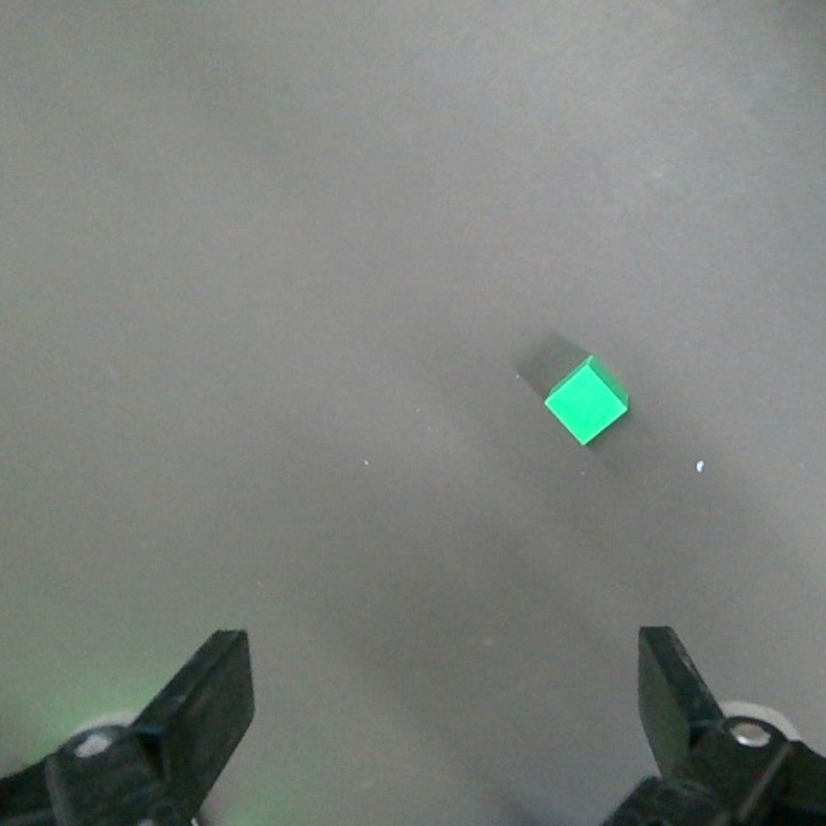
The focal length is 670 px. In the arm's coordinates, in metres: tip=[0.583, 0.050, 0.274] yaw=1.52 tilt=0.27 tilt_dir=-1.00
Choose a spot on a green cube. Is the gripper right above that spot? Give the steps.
Green cube: pixel (589, 400)
Where the gripper would land: (562, 424)
Error right in the image ≈ 0.016 m
Error up in the image ≈ 0.016 m
Image right, in the arm's axes = (cos(yaw), sin(yaw)) = (cos(1.52), sin(1.52)) = (0.051, 0.999)
Image up, in the arm's axes = (-sin(yaw), cos(yaw)) = (-0.999, 0.051)
Move = error right × image right + error up × image up = 0.016 × (0.051, 0.999) + 0.016 × (-0.999, 0.051) = (-0.015, 0.017) m
New position = tip + move = (0.583, 0.050) + (-0.015, 0.017) = (0.568, 0.067) m
Length of the move = √((-0.015)² + 0.017²) = 0.023 m
Lined up (within 0.02 m)? 0.023 ≥ 0.02, so no
